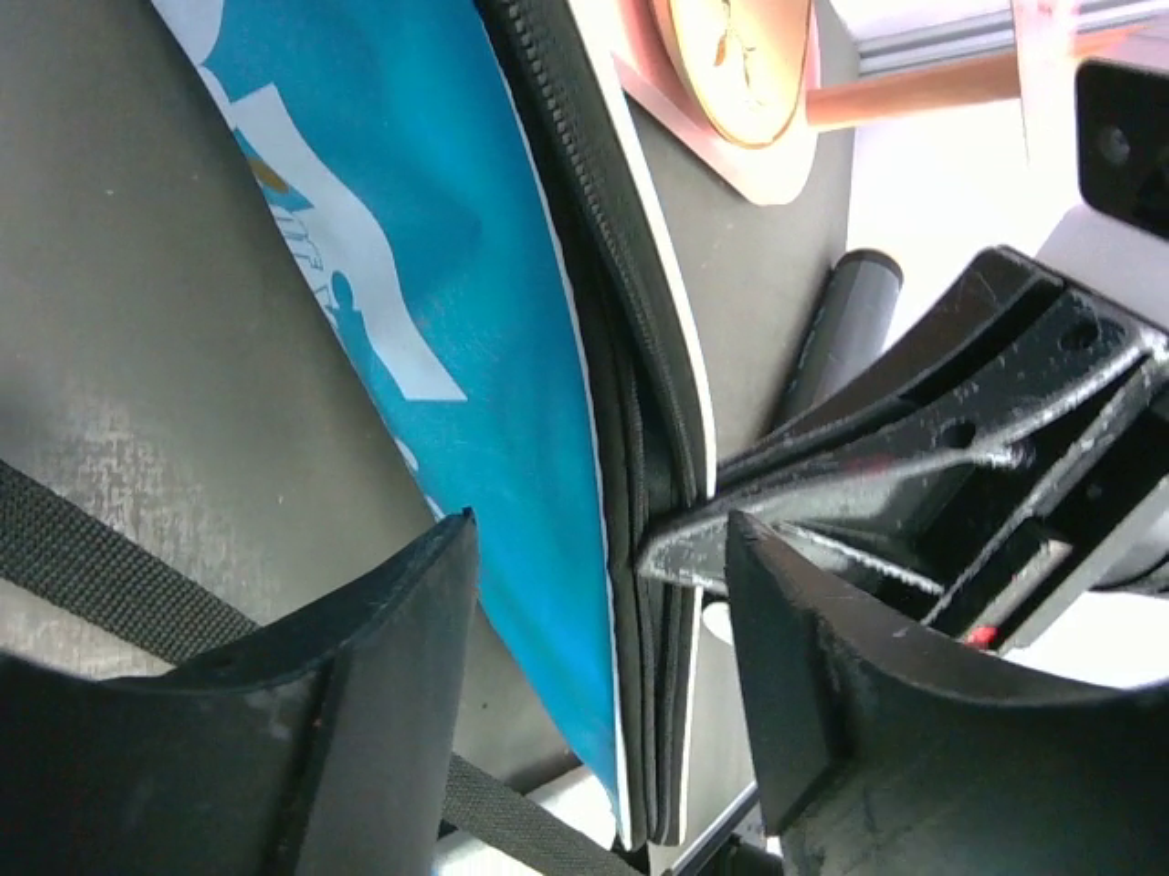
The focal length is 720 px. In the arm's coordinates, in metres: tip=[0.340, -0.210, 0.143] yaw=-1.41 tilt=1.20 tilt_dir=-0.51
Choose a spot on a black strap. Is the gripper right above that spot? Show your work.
Black strap: pixel (63, 555)
Going straight down, the gripper lands at: (251, 490)
Gap right in the picture ≈ -0.050 m
Gap up in the picture ≈ -0.011 m
Picture right, in the arm's axes = (cos(yaw), sin(yaw)) = (cos(-1.41), sin(-1.41)) = (0.160, -0.987)
Picture up, in the arm's axes = (-sin(yaw), cos(yaw)) = (0.987, 0.160)
Move = gap right × picture right + gap up × picture up = -0.050 × (0.160, -0.987) + (-0.011) × (0.987, 0.160) = (-0.019, 0.048) m
Goal = tip + move = (0.340, -0.210) + (-0.019, 0.048) = (0.321, -0.162) m
Distance to move = √((-0.019)² + 0.048²) = 0.052 m
Lined up (within 0.02 m)? 0.052 ≥ 0.02, so no
